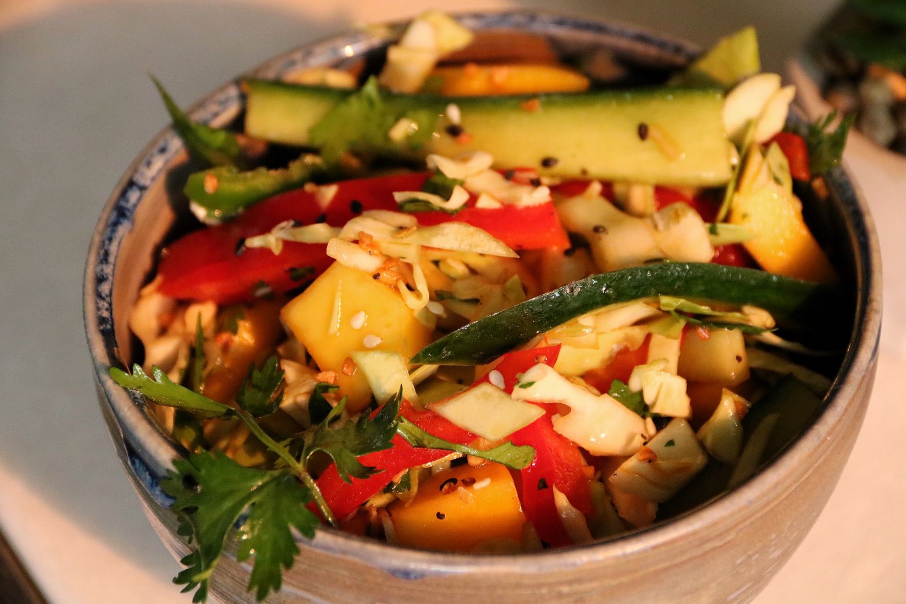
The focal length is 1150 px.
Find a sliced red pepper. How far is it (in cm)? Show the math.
Location: (547, 457)
Edges: (524, 351), (563, 543)
Size in the image = sqrt((563 - 524)**2 + (543 - 351)**2) = 196 px
True size ~ 3.2 cm
Depth = focal length * true size / size in the image = 1150 * 3.2 / 196 = 18.8 cm
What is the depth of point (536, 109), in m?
0.228
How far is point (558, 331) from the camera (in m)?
0.199
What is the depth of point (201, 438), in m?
0.204
